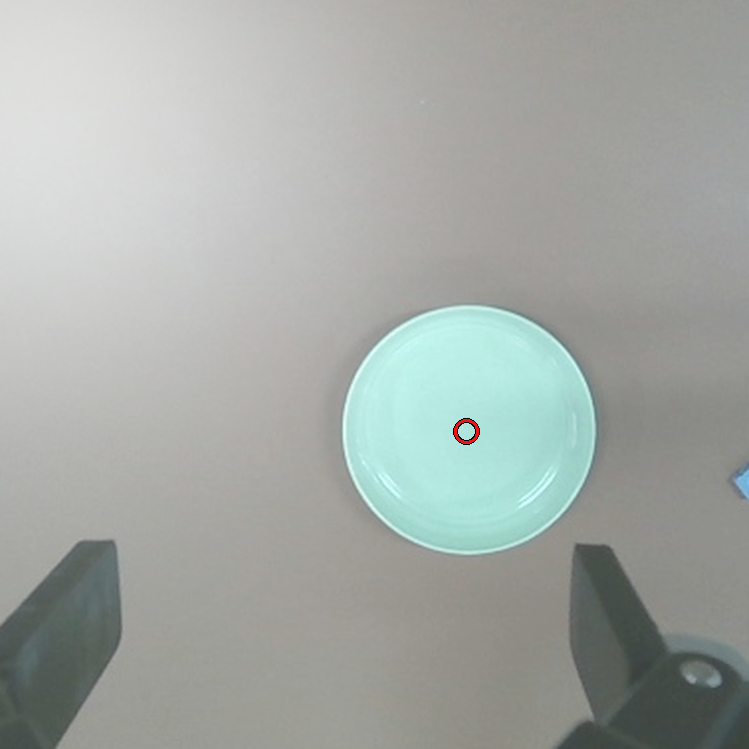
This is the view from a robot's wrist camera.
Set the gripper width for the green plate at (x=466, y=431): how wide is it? Roughly 20.0cm
